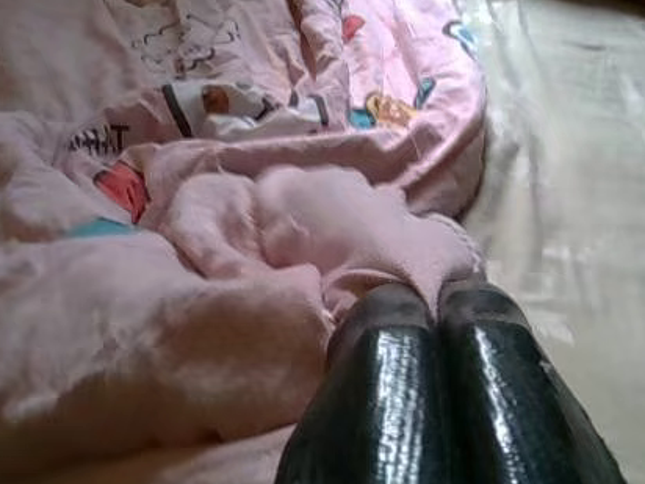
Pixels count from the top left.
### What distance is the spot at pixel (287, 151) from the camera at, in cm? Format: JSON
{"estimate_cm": 55.6}

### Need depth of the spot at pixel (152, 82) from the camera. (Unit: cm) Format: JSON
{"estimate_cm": 70.3}

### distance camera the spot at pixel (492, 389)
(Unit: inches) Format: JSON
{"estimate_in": 2.4}

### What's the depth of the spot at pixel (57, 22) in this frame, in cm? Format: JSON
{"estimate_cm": 79.8}

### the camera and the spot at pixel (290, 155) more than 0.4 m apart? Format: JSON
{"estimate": true}

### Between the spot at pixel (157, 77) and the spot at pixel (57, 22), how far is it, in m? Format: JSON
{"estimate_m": 0.185}

